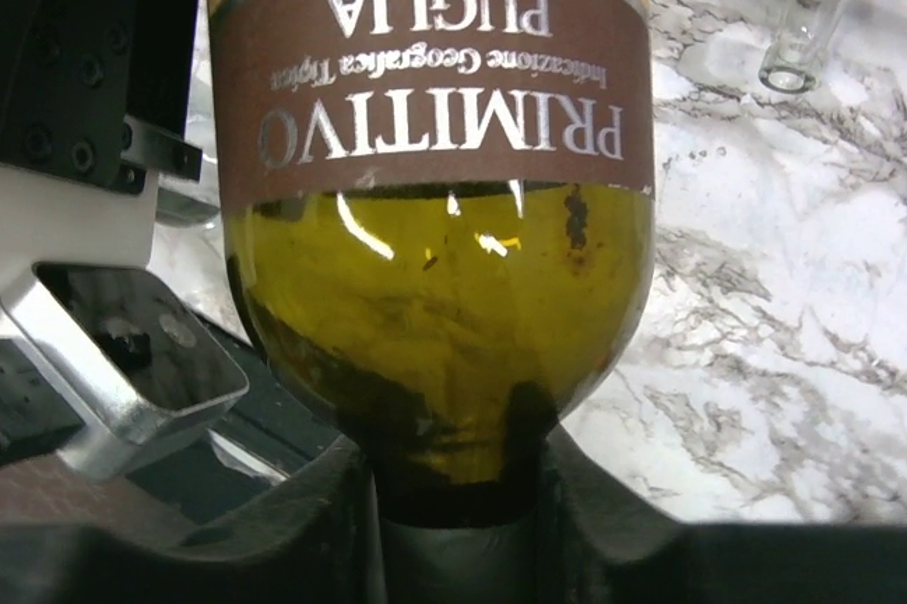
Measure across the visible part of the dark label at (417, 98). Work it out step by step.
Real span ≈ 6.9 cm
Edges: (216, 106), (651, 89)
Span in the image = √((651 − 216)² + (106 − 89)²) = 435 px
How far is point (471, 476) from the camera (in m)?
0.106
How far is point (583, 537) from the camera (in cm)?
7.0
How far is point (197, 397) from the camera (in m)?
0.133
